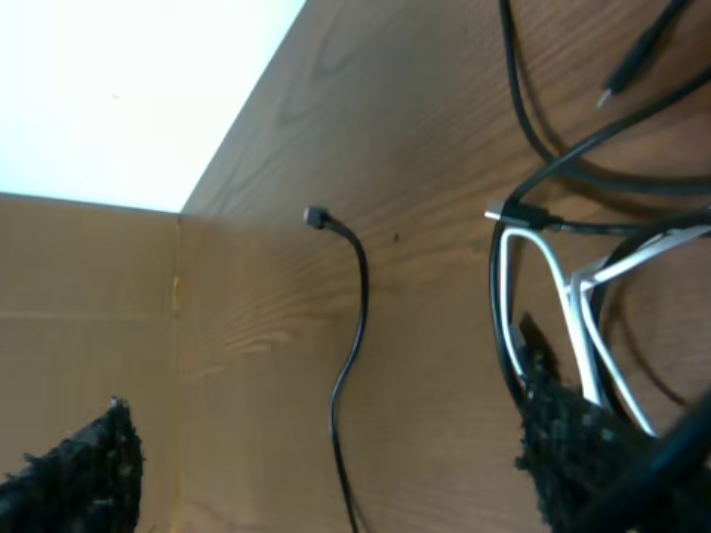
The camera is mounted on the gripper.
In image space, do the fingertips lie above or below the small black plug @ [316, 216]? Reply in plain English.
The fingertips appear below the small black plug @ [316, 216] in the picture.

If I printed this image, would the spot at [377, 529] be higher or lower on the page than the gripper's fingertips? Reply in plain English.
The spot at [377, 529] is lower in the image.

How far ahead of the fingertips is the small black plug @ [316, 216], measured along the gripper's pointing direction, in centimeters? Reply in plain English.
Looking down the gripper's axis, the fingertips are behind the small black plug @ [316, 216] by 35.3 cm.

